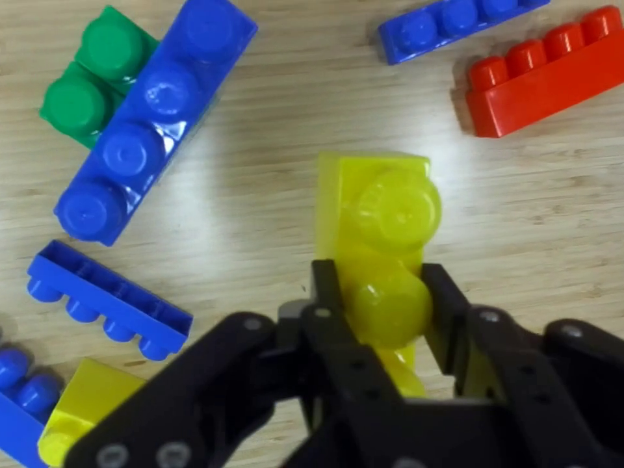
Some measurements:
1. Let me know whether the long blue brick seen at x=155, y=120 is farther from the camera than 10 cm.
yes
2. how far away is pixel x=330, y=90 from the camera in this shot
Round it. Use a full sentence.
From where the picture was taken, pixel x=330, y=90 is about 37 cm away.
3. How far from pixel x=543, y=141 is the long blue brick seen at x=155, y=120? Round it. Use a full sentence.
The long blue brick seen at x=155, y=120 and pixel x=543, y=141 are 34 cm apart.
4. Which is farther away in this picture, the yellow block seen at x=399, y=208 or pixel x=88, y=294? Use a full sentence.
Measured from the camera, the farther of the yellow block seen at x=399, y=208 and pixel x=88, y=294 is pixel x=88, y=294.
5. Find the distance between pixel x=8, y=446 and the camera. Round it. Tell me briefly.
From the lens, pixel x=8, y=446 is about 36 cm away.
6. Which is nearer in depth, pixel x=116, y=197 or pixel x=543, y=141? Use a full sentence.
Comparing how far pixel x=116, y=197 and pixel x=543, y=141 are from the camera, the nearer is pixel x=116, y=197.
